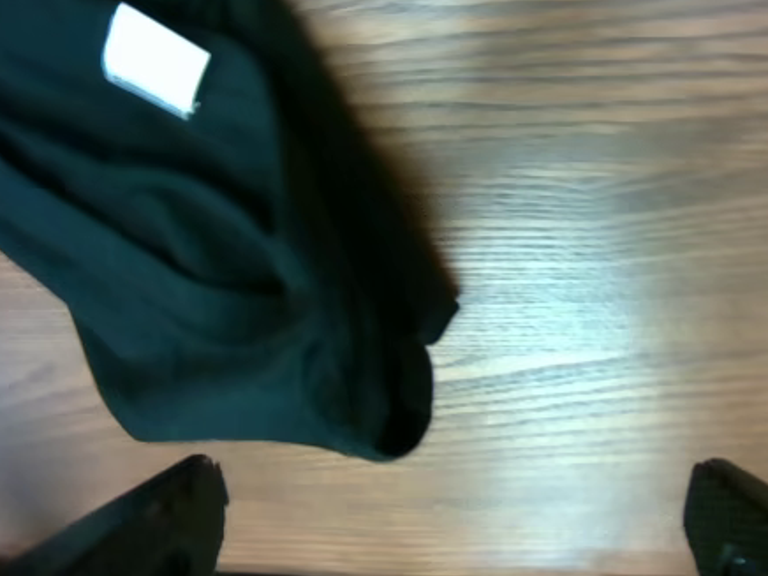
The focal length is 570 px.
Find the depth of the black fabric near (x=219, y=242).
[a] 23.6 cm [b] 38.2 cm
a
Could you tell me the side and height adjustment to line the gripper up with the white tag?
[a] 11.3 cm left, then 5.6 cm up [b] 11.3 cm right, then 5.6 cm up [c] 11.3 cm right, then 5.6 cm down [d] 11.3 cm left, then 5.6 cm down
a
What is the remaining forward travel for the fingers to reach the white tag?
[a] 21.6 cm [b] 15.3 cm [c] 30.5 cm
b
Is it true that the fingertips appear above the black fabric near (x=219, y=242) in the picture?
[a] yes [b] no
b
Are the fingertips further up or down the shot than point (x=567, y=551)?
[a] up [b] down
a
